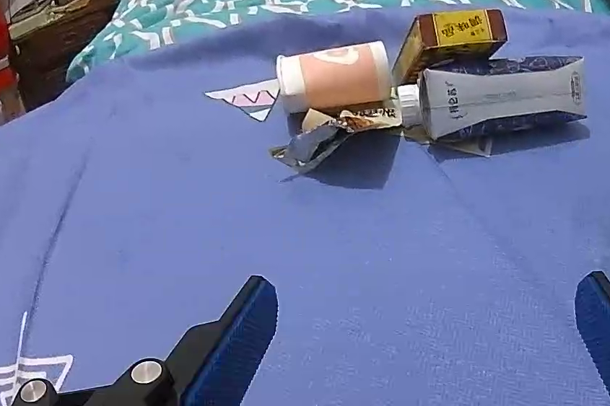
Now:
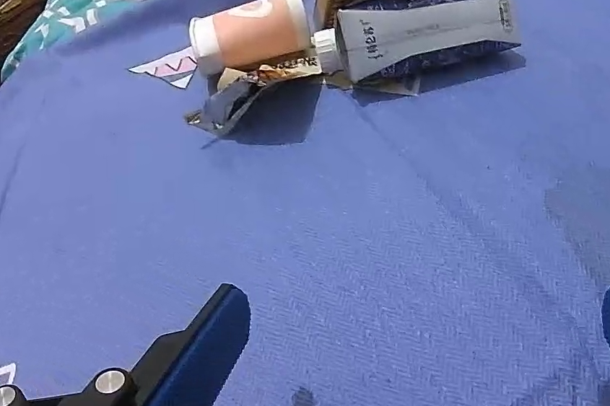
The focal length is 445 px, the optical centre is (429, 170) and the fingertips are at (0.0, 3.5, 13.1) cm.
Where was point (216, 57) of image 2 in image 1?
[301, 97]
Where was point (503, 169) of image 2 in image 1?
[563, 232]
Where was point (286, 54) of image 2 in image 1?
[366, 102]
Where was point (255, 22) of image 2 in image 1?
[340, 69]
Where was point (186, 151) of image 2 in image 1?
[261, 183]
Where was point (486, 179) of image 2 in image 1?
[546, 240]
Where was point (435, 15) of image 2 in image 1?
[513, 83]
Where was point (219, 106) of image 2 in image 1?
[305, 145]
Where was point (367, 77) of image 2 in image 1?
[446, 135]
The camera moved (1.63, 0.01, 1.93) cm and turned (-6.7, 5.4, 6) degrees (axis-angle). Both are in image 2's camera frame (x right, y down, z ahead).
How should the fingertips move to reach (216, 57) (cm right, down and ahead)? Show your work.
Match in image 1: (301, 97)
Lens distortion: too large to triangulate
Depth ≈ 26.1 cm
Right of the camera ≈ -14.0 cm
Down from the camera ≈ -7.4 cm
Offset = (right, down, depth) - fingertips = (-14.0, -7.4, 26.1) - (0.0, 3.5, 13.1) = (-14.0, -10.9, 13.0) cm
If I closed now, would that point be between the fingertips? no
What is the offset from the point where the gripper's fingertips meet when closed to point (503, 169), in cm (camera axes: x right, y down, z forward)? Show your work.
Match in image 1: (563, 232)
Lens distortion: too large to triangulate
Depth ≈ 21.7 cm
Right of the camera = (x - centre x) * depth / focal length = (503 - 429) * 21.7 / 445 = 3.6 cm
Down from the camera = (y - centre y) * depth / focal length = (169 - 170) * 21.7 / 445 = 0.0 cm
Offset = (right, down, depth) - fingertips = (3.6, 0.0, 21.7) - (0.0, 3.5, 13.1) = (3.6, -3.5, 8.6) cm
If I closed now, would that point be between the fingertips? no
